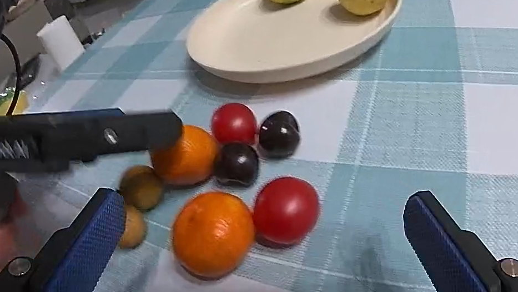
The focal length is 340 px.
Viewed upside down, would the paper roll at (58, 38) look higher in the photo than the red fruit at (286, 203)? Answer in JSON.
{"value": "no"}

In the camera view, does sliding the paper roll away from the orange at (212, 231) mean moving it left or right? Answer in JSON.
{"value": "left"}

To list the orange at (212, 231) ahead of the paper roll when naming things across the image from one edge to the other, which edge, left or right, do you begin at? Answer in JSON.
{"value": "right"}

